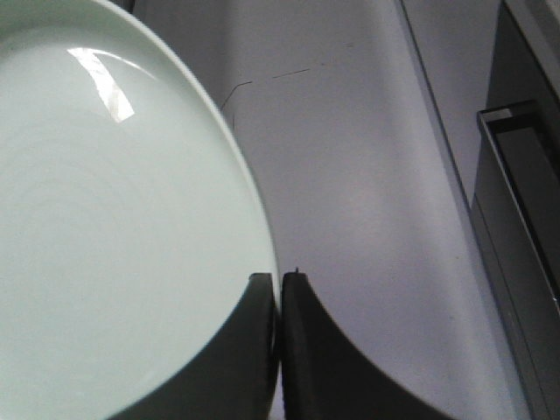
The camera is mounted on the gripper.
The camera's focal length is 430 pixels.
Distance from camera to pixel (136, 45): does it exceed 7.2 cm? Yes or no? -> Yes.
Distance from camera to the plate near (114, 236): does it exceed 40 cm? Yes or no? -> No.
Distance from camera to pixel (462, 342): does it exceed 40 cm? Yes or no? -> Yes.
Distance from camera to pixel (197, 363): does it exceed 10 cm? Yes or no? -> No.
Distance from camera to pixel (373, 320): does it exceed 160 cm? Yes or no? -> No.
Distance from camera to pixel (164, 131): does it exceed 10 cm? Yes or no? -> Yes.
